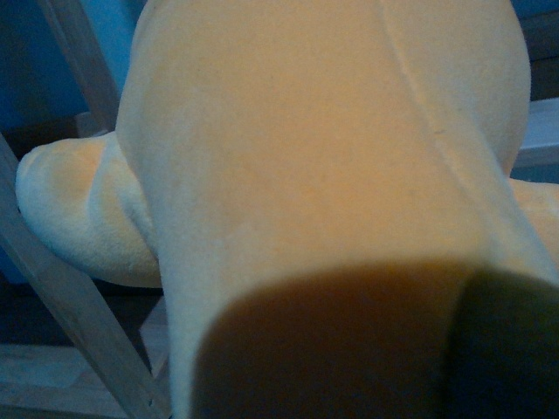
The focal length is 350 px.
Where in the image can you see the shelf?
(71, 289)

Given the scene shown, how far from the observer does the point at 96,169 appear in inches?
3.88

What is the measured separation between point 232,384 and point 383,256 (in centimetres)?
3.9

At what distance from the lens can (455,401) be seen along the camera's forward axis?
0.216 feet

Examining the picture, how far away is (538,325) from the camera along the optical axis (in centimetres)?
6.4

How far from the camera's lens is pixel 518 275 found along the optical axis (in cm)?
6.6

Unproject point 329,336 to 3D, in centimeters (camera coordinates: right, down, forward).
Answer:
(1.0, 2.4, 6.6)

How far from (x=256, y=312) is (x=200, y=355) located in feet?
0.055

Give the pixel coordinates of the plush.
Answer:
(306,131)

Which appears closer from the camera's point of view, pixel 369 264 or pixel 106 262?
pixel 369 264

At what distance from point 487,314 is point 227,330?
5.1cm

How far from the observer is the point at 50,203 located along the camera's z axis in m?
0.097

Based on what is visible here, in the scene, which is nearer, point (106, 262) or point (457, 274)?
point (457, 274)

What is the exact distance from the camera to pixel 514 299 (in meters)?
0.065

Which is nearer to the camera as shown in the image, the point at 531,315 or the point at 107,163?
the point at 531,315

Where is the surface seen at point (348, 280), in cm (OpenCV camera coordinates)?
(1.3, 1.3, 6.6)

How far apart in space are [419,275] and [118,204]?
0.074 metres

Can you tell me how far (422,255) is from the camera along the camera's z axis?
65 mm

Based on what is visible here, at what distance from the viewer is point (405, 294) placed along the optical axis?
65mm
